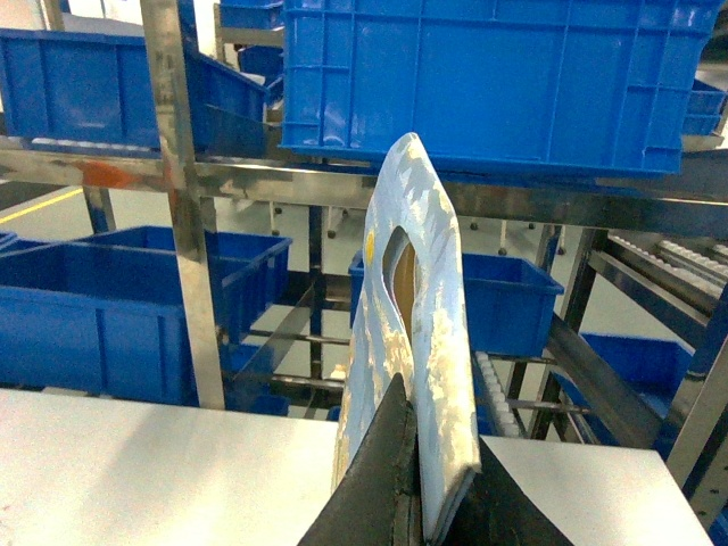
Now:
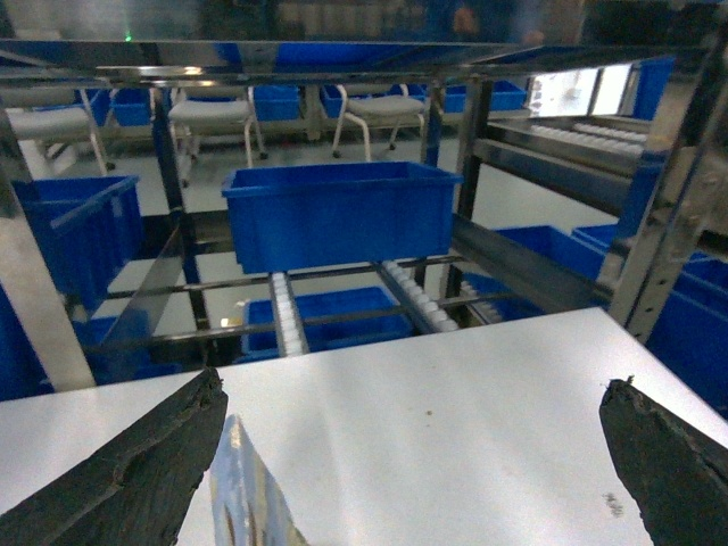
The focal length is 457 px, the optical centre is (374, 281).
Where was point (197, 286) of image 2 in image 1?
[318, 338]
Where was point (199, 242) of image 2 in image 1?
[328, 299]
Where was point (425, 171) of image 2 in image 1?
[535, 274]
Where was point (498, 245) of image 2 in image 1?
[590, 358]
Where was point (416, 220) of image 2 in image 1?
[514, 320]
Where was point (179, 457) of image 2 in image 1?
on the gripper
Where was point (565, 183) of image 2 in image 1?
[666, 316]
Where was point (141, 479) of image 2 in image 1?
on the gripper
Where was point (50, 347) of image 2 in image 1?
[204, 377]
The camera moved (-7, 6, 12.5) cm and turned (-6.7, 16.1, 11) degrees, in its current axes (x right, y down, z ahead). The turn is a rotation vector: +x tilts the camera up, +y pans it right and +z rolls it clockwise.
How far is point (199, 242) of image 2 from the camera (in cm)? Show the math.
Same point in image 1: (328, 299)
Lens distortion: small
Without the rotation = (328, 299) rotated by (6.7, -16.1, -11) degrees = (191, 267)
Parallax in y = 267 − 242 = 25 px
Pixels from centre = 267 − 281 = -14 px
Depth = (focal length × move down − pixels from centre × move ahead) ÷ parallax = (457 × 6 − (-14) × 12.5) ÷ 25 = (2742 − (-175)) ÷ 25 = 2917 ÷ 25 = 116.7 cm
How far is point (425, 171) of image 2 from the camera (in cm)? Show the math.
Same point in image 1: (535, 274)
Lens distortion: small
Without the rotation = (535, 274) rotated by (6.7, -16.1, -11) degrees = (393, 205)
Parallax in y = 205 − 171 = 34 px
Pixels from centre = 205 − 281 = -76 px
Depth = (focal length × move down − pixels from centre × move ahead) ÷ parallax = (457 × 6 − (-76) × 12.5) ÷ 34 = (2742 − (-950)) ÷ 34 = 3692 ÷ 34 = 108.6 cm
